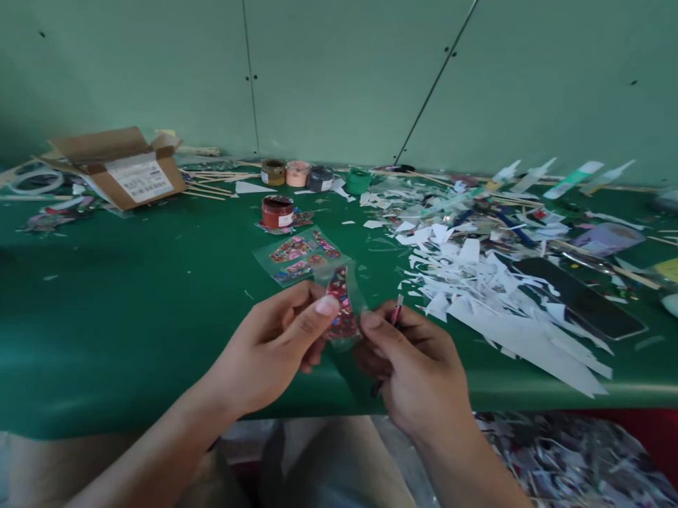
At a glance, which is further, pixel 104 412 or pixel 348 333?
pixel 104 412

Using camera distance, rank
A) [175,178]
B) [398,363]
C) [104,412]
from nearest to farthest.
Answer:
[398,363] < [104,412] < [175,178]

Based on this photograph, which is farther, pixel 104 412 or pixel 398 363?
pixel 104 412

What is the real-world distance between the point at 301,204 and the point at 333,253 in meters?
0.173

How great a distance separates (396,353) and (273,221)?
0.313 metres

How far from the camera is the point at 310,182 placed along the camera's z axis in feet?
1.615

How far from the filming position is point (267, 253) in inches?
13.29

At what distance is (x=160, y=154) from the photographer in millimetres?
344

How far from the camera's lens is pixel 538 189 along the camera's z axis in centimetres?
72.8

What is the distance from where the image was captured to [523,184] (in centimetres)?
64.7

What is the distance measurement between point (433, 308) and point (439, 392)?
7.48 inches

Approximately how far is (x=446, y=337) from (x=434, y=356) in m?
0.022

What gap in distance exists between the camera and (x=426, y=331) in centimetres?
17.7

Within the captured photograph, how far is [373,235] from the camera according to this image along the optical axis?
420 mm

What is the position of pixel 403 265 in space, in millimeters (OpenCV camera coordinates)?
(95, 24, 376)

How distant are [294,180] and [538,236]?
1.587ft

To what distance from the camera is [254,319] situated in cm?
14.6

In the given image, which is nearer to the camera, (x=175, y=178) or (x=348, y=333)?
(x=348, y=333)

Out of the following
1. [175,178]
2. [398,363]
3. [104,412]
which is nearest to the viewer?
[398,363]

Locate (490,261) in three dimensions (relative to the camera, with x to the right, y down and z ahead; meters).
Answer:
(0.235, 0.017, 0.414)

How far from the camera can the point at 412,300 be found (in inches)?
12.87

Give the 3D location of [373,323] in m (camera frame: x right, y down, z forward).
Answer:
(0.023, 0.065, 0.166)

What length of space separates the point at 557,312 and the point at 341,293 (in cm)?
33.6
